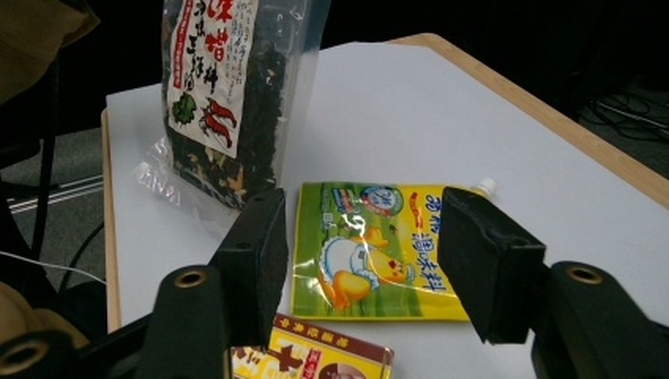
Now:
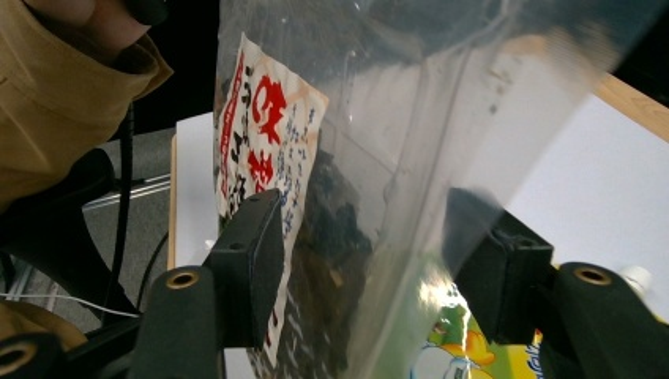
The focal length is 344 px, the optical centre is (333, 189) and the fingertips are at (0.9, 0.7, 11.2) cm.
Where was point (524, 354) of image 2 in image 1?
[410, 240]
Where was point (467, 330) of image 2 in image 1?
[368, 226]
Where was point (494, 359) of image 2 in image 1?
[388, 243]
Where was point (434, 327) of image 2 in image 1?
[343, 226]
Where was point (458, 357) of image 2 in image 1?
[361, 244]
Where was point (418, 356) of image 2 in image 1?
[331, 246]
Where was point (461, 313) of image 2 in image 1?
[363, 215]
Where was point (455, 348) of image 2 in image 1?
[359, 238]
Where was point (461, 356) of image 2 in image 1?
[363, 242]
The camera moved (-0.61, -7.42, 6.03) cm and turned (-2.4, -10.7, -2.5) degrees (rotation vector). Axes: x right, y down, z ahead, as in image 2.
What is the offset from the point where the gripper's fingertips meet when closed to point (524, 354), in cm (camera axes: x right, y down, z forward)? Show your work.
Same point in image 1: (410, 240)
Lens distortion: small
With the camera's turn undone = (410, 240) rotated by (2.4, 10.7, 2.5) degrees = (478, 233)
Shift in y = 233 - 354 = -121 px
Pixels from centre = 233 - 189 = 44 px
Depth = (focal length * move down - pixels from centre * move ahead) / shift = (344 * (-7.42) - 44 * 6.03) / (-121) = (-2552.48 - 265.32) / (-121) = -2817.8 / (-121) = 23.3 cm
Right of the camera ~ 13.1 cm
Down from the camera ~ 11.3 cm
Offset = (right, down, depth) - fingertips = (13.1, 11.3, 23.3) - (0.9, 0.7, 11.2) = (12.2, 10.6, 12.1) cm
If I closed now, would that point be between the fingertips? no
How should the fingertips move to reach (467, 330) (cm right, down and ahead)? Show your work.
Same point in image 1: (368, 226)
Lens distortion: small
With the camera's turn undone = (368, 226) rotated by (2.4, 10.7, 2.5) degrees = (433, 216)
Shift in y = 216 - 330 = -114 px
Pixels from centre = 216 - 189 = 27 px
Depth = (focal length * move down - pixels from centre * move ahead) / shift = (344 * (-7.42) - 27 * 6.03) / (-114) = (-2552.48 - 162.81) / (-114) = -2715.29 / (-114) = 23.8 cm
Right of the camera = (x - centre x) * depth / focal length = (467 - 333) * 23.8 / 344 = 9.3 cm
Down from the camera = (y - centre y) * depth / focal length = (330 - 189) * 23.8 / 344 = 9.8 cm
Offset = (right, down, depth) - fingertips = (9.3, 9.8, 23.8) - (0.9, 0.7, 11.2) = (8.4, 9.1, 12.6) cm
If I closed now, would that point be between the fingertips? no
